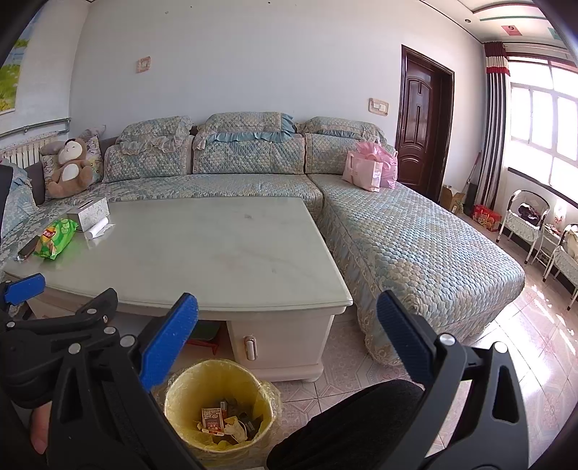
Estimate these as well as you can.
[request] How far is point 308,392 located from point 123,91? I need it in inches. Round it. Leave out the unit.
[reply] 113
[request] Depth to the yellow-lined trash bin at 216,404, please. I need it in inches. Round it. Leave out the unit.
[reply] 20
[request] the depth at the pale table at 202,253? I need it in inches. Round it. Leave out the unit.
[reply] 23
[request] Is it point 191,358 or point 131,310 that's closer to the camera?
[reply] point 131,310
